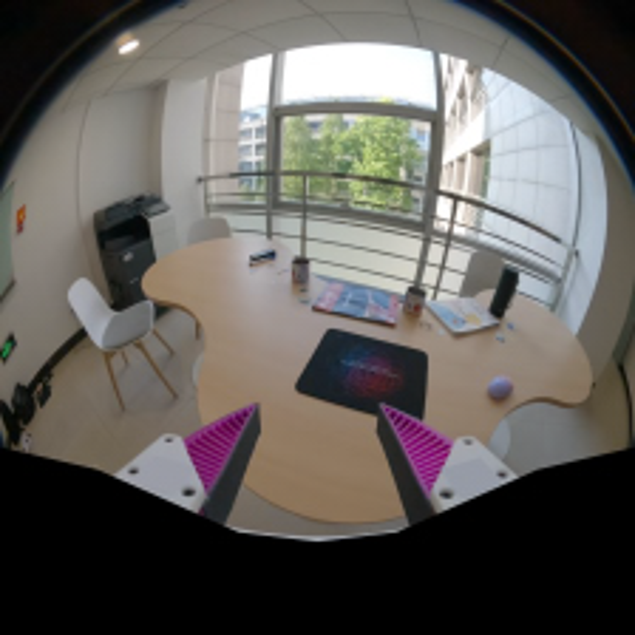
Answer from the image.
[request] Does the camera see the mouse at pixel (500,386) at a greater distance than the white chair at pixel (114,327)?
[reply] Nope
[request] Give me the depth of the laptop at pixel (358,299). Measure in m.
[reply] Roughly 0.872 m
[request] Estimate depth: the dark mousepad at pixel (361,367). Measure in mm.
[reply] Roughly 604 mm
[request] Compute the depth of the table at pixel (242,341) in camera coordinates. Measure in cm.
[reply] Roughly 66.5 cm
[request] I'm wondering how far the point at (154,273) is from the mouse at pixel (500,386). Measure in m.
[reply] Roughly 1.461 m
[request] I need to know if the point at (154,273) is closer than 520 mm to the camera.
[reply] Nope
